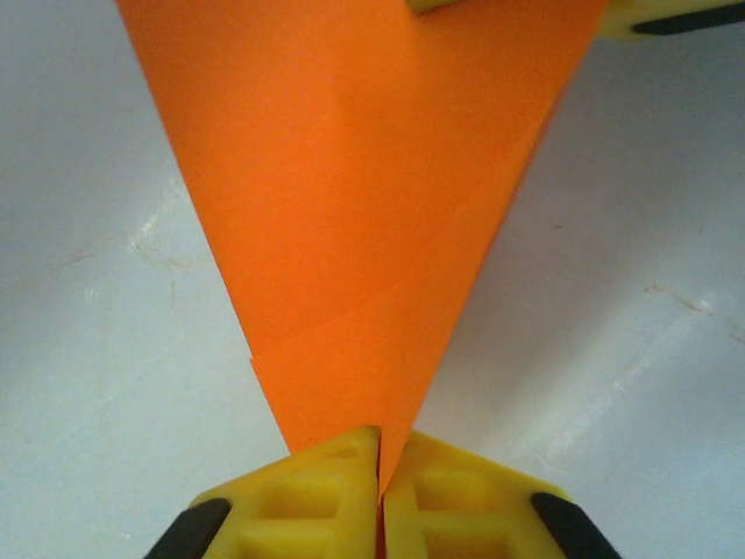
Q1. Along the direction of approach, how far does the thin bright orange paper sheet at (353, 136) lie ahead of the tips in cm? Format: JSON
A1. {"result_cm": 3.7}

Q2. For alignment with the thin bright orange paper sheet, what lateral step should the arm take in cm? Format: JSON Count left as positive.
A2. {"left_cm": 0.6}

